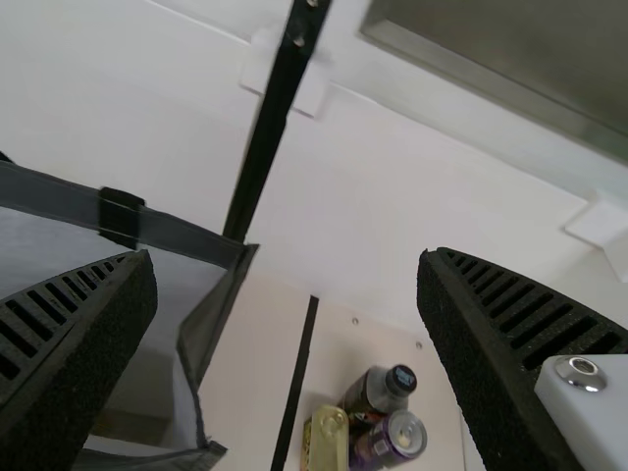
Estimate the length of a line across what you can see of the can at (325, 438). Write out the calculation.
Actual span ≈ 6.3 cm
Edges: (303, 438), (347, 438)
Span in the image = 347 - 303 = 44 px
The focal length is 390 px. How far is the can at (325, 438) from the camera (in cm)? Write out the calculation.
Distance from the camera = focal length * actual span / span in the image = 390 * 6.3 / 44 = 55.8 cm
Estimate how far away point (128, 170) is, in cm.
61.9
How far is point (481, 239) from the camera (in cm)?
58.6
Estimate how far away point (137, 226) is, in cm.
25.1
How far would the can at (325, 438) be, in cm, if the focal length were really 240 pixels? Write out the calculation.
Distance from the camera = focal length * actual span / span in the image = 240 * 6.3 / 44 = 34.4 cm
